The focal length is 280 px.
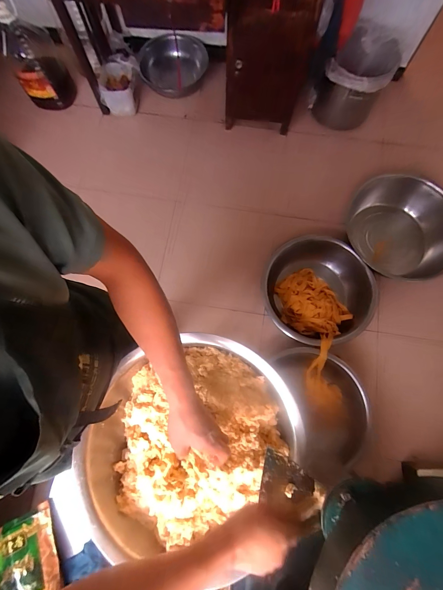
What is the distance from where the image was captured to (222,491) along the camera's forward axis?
0.577 metres

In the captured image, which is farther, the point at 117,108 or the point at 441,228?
the point at 117,108

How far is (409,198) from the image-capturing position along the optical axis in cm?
143.9

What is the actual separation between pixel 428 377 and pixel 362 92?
1.513 metres

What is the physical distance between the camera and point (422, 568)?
0.858ft

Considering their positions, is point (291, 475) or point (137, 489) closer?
point (291, 475)

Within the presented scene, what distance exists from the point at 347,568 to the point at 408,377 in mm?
1377

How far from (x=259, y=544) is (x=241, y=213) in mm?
1470

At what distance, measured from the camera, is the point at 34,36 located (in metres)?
1.717

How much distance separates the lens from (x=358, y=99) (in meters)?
1.529

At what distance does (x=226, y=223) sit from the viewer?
1658 mm

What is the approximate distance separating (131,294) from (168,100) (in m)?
1.882

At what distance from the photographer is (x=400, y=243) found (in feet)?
5.248

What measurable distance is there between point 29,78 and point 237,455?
7.774ft

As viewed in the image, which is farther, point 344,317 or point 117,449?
point 344,317

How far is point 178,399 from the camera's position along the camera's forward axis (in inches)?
16.99

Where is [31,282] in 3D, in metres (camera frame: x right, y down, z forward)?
(-0.186, -0.013, 0.275)

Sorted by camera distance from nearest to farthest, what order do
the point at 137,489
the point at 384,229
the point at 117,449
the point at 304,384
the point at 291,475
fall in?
the point at 291,475 → the point at 137,489 → the point at 117,449 → the point at 304,384 → the point at 384,229

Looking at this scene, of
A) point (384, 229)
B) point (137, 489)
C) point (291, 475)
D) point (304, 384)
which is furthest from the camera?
point (384, 229)

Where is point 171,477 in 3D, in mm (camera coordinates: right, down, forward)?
(-94, 342, 524)

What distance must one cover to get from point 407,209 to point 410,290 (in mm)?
429

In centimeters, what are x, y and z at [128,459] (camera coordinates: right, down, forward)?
(-21.1, 37.5, 63.9)

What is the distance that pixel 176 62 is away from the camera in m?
1.762
